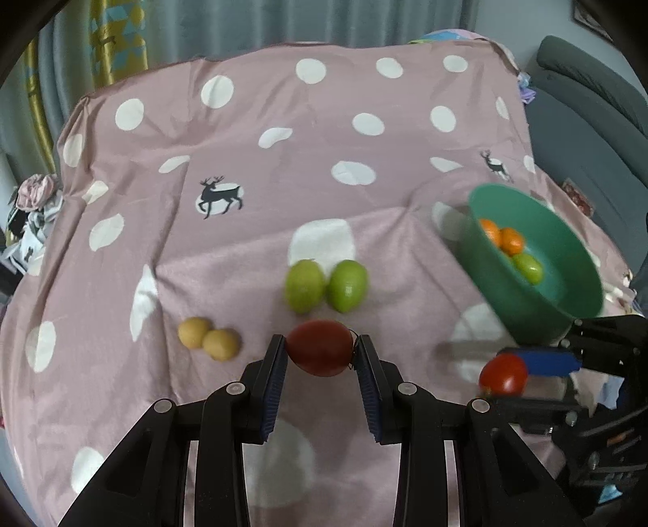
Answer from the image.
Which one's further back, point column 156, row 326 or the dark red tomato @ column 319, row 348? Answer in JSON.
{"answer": "point column 156, row 326"}

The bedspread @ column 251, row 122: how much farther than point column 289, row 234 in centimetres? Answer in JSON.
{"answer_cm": 18.5}

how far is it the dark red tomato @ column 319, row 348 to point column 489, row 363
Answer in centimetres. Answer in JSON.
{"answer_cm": 9.0}

